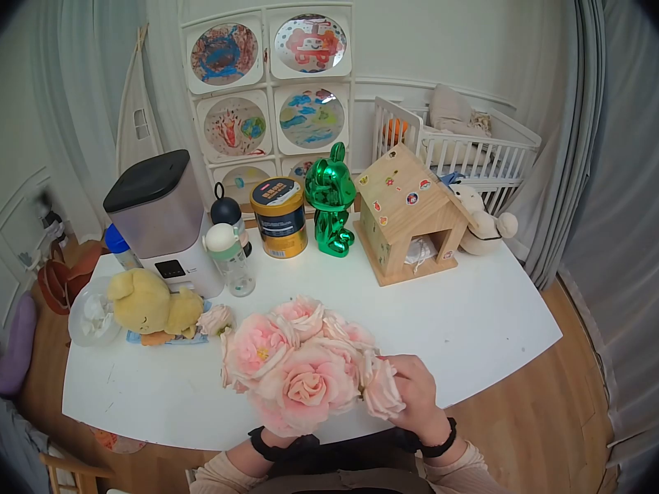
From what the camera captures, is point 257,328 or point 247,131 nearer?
point 257,328

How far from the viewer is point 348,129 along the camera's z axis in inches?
59.35

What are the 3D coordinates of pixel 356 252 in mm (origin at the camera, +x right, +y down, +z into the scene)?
(71, 16, 669)

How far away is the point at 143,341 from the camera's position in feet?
1.421

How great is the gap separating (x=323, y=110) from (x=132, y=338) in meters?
1.524

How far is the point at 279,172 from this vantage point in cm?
165.8

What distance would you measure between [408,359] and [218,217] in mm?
499

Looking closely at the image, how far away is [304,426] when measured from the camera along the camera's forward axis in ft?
0.595

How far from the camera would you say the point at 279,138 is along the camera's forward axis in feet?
4.862

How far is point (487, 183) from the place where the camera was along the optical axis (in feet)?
4.593

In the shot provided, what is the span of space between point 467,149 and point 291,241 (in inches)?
46.09

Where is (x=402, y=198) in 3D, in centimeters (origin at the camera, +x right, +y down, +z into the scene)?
(15.2, -10.0, 50.7)

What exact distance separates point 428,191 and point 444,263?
0.783 ft

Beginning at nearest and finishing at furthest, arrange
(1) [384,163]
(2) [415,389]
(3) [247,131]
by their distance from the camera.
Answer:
(2) [415,389] < (1) [384,163] < (3) [247,131]

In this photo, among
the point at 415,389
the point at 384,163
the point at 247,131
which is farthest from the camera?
the point at 247,131

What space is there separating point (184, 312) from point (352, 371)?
378 mm

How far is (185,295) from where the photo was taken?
466 mm

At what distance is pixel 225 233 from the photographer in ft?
1.522

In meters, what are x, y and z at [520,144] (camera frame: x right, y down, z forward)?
(1.256, -0.664, 1.214)

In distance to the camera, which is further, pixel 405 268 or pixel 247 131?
pixel 247 131

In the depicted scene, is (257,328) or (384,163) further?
(384,163)

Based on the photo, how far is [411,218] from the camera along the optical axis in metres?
0.467

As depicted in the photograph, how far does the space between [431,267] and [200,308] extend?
0.563 m
